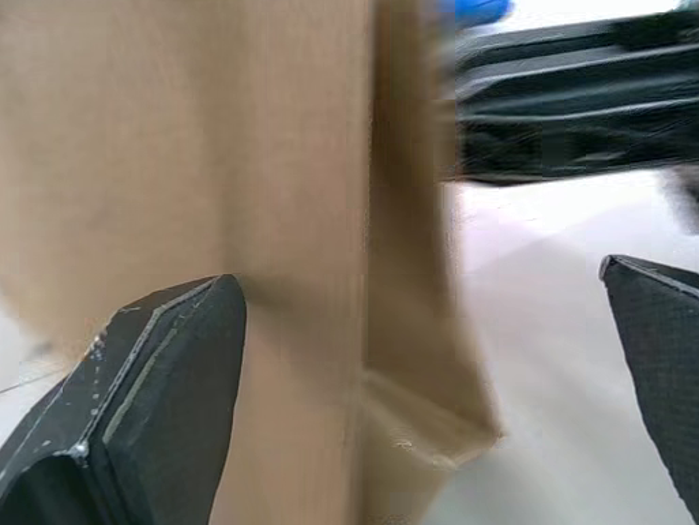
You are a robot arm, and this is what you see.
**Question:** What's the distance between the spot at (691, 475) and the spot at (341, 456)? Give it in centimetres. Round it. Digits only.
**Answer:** 6

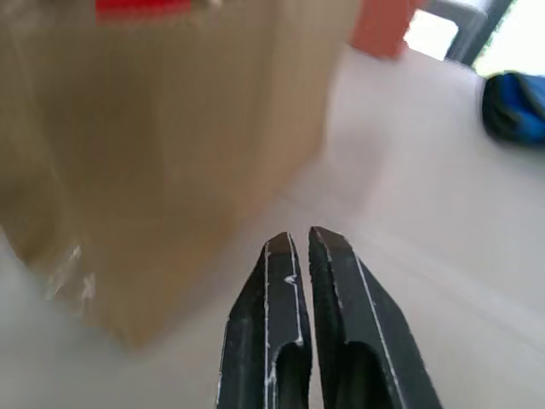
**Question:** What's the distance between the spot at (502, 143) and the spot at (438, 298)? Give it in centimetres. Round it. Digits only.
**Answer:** 23

